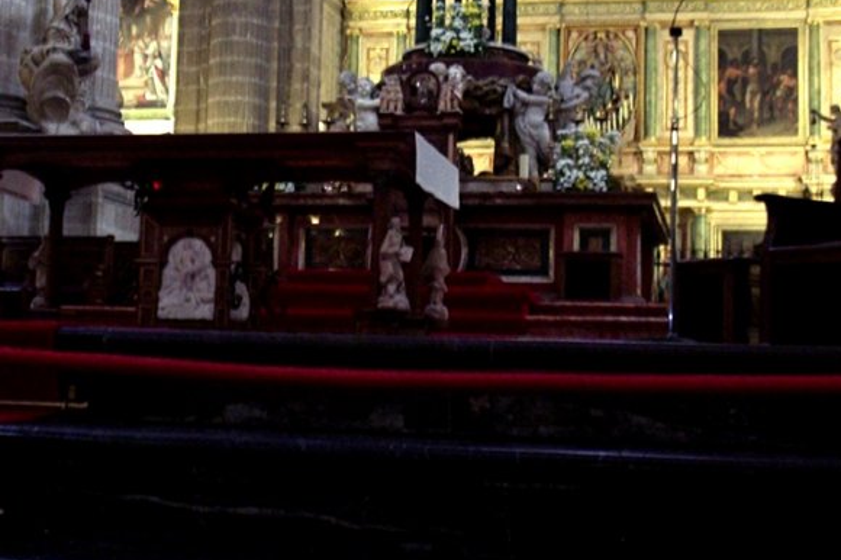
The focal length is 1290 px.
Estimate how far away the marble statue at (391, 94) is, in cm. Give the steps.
Edges: (391, 73), (391, 115)
Real span ~ 34.3 cm
Span in pixels = 115 - 73 = 42 px
Depth = focal length * real span / span in pixels = 1290 * 34.3 / 42 = 1053.5 cm
